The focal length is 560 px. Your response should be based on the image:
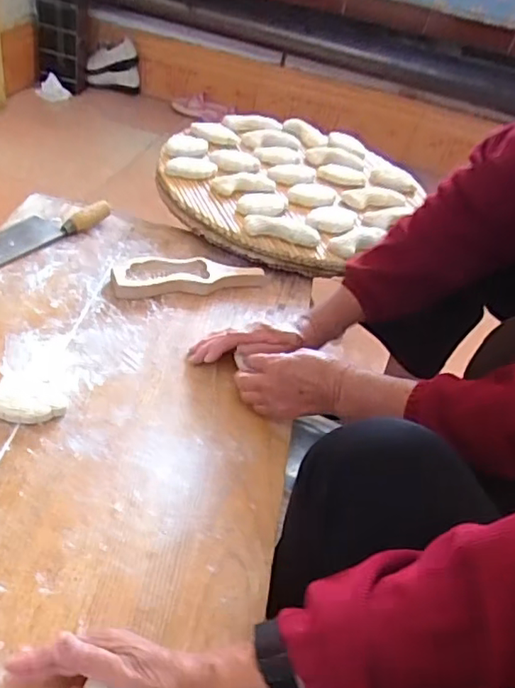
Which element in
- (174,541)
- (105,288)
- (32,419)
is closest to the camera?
(174,541)

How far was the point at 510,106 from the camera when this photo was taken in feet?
7.931

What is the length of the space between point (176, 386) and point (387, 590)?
0.440 metres

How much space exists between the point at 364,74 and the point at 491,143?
1.742 metres

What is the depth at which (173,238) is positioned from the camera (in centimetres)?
105.9

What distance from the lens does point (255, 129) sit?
53.04 inches

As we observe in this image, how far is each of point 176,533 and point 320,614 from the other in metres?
0.230

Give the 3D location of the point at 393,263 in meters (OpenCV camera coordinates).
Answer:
(0.166, -0.087, 0.815)

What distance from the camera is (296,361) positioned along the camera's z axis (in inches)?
27.15

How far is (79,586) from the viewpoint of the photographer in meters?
0.479

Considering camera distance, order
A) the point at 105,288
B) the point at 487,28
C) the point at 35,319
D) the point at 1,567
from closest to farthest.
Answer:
1. the point at 1,567
2. the point at 35,319
3. the point at 105,288
4. the point at 487,28

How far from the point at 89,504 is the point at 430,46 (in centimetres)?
214.5

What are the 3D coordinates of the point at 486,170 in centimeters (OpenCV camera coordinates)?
(25.8, -18.7, 78.6)

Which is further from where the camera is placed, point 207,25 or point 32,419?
point 207,25

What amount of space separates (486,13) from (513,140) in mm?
1553

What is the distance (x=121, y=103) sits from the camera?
253.1 cm

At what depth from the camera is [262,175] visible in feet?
3.913

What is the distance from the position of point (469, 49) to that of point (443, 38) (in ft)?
0.295

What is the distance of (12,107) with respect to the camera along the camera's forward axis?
2091mm

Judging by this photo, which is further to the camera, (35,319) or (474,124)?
(474,124)

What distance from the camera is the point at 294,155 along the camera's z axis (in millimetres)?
1314

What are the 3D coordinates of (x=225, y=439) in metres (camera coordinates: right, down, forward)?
(-0.045, 0.126, 0.687)

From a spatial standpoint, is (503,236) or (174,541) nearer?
(174,541)
